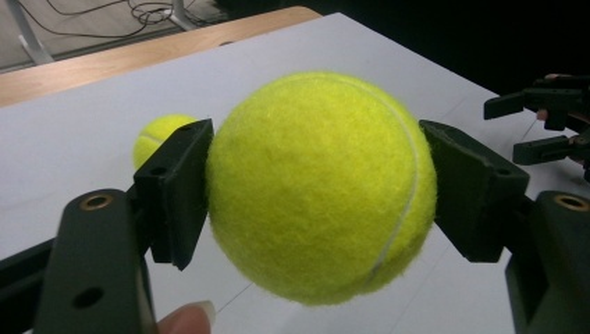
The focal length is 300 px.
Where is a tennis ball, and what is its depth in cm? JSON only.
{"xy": [322, 177], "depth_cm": 7.7}
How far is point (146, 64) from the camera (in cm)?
42.7
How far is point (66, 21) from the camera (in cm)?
173.4
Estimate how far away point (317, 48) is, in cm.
49.1
